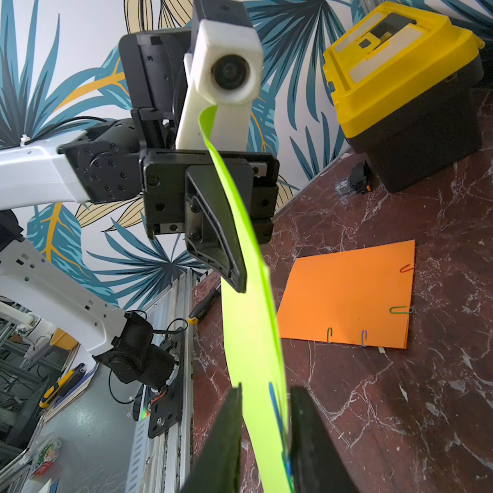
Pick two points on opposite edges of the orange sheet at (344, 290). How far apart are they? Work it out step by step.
True size ≈ 14.2 cm
Endpoints: (342, 343), (347, 251)
Size in pixels = √((347 - 342)² + (343 - 251)²) = 92 px
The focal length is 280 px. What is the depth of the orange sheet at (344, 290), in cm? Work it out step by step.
Distance from the camera = focal length × true size / size in pixels = 280 × 14.2 / 92 = 43.2 cm
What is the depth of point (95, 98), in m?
0.58
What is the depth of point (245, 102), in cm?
16.2
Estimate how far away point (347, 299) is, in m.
0.40
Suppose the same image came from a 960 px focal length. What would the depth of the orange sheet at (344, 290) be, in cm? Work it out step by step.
Distance from the camera = focal length × true size / size in pixels = 960 × 14.2 / 92 = 148.2 cm
